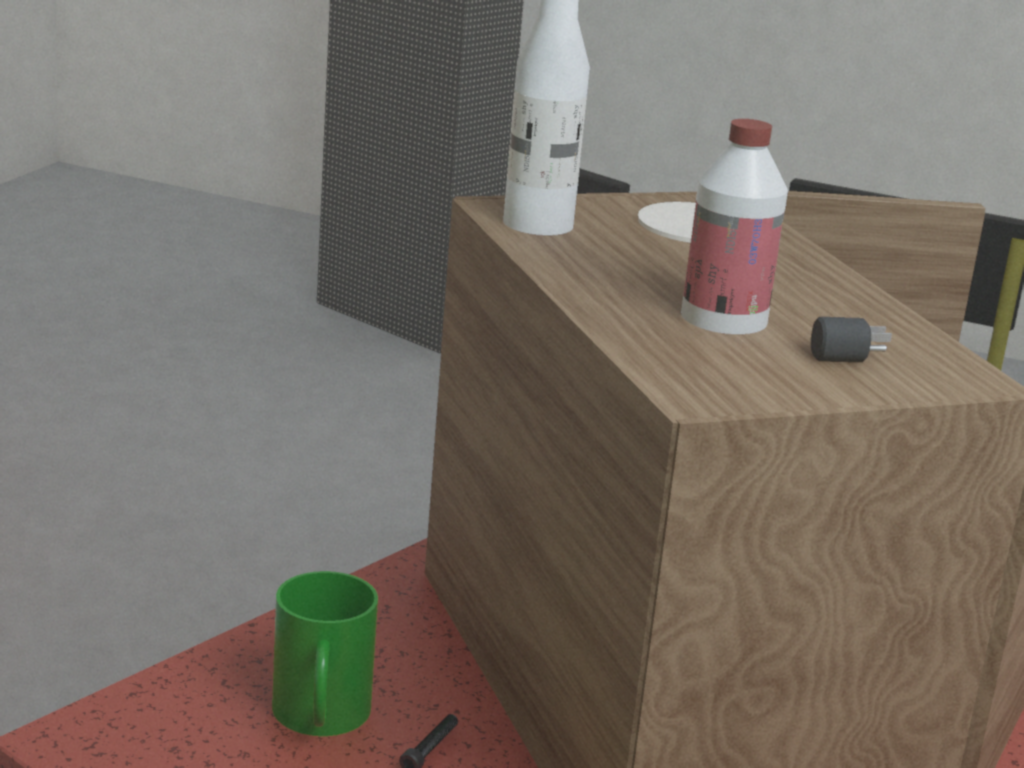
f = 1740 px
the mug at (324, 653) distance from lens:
1.37 m
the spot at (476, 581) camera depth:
1.54 m
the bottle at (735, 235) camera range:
1.26 m
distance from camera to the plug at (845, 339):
1.24 m
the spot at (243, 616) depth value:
3.18 m
